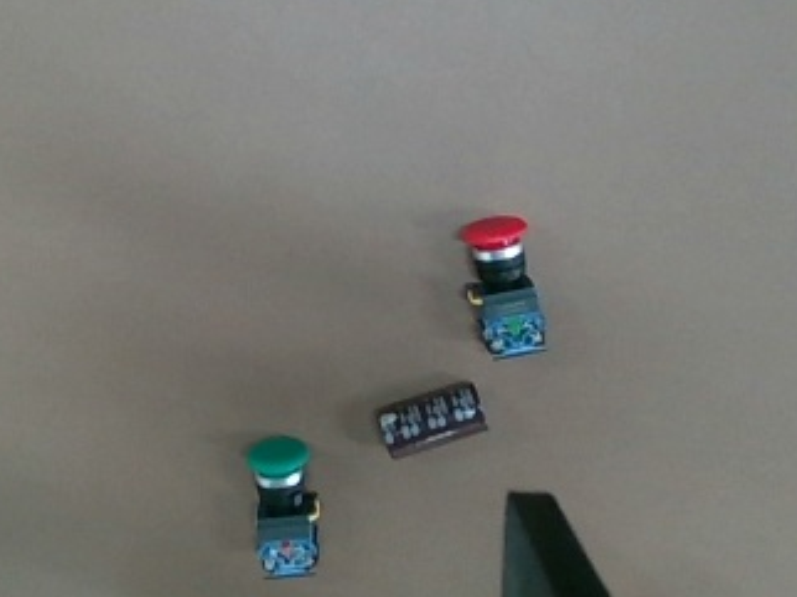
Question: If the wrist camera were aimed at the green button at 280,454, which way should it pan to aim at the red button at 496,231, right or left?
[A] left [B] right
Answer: B

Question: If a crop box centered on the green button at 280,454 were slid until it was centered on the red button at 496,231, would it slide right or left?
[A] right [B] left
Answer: A

